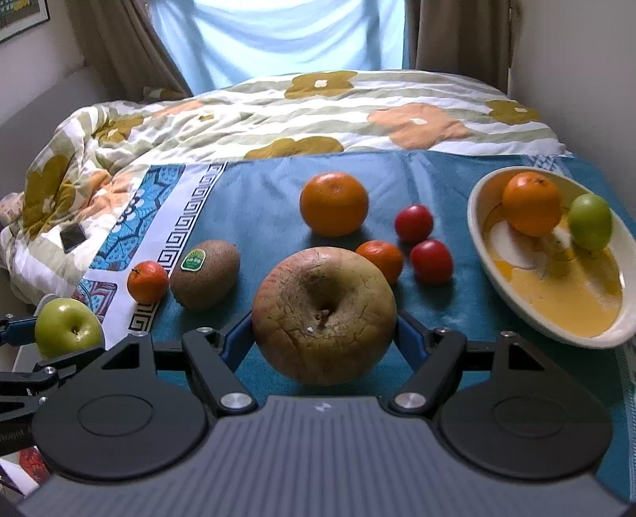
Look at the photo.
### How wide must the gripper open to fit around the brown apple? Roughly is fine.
About 60 mm.

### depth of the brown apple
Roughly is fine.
About 118 mm.

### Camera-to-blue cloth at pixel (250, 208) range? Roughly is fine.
About 296 mm.

